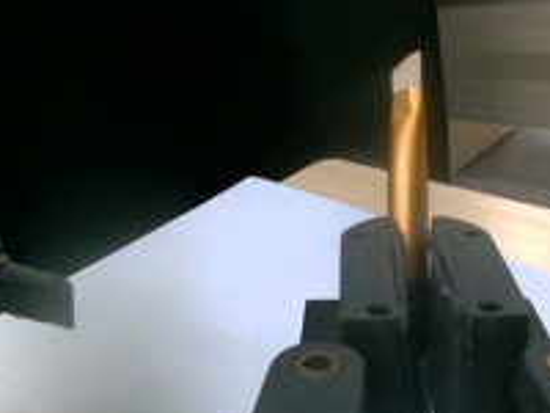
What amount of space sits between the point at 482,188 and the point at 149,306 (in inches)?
62.60

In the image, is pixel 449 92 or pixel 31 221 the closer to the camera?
pixel 31 221

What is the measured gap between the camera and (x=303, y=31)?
1621mm

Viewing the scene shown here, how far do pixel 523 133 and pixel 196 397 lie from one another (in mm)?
2030

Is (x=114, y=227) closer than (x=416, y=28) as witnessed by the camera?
No

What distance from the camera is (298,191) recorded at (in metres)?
0.597

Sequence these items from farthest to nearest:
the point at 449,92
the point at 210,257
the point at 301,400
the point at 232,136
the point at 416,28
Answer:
the point at 449,92 > the point at 232,136 > the point at 416,28 > the point at 210,257 > the point at 301,400

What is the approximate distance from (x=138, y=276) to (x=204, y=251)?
59 mm

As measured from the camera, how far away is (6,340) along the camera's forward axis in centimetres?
50.5

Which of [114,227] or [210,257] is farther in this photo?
[114,227]

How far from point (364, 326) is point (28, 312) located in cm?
26.4

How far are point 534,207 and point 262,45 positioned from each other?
4.011 ft

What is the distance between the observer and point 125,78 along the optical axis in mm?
1399

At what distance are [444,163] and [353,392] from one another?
1.464m

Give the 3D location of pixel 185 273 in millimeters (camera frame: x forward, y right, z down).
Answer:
(517, -73, 57)

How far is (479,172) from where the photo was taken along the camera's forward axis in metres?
1.967

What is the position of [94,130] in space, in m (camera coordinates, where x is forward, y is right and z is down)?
(1.379, -0.385, -0.163)

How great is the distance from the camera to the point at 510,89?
1.579 meters

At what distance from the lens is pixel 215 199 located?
0.639m

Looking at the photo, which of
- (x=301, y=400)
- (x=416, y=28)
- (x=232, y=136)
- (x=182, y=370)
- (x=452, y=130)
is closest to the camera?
(x=301, y=400)

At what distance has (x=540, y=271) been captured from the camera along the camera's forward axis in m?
0.379

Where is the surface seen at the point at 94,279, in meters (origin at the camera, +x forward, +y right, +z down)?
(0.555, -0.157, 0.065)

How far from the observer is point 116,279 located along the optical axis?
1.783 feet
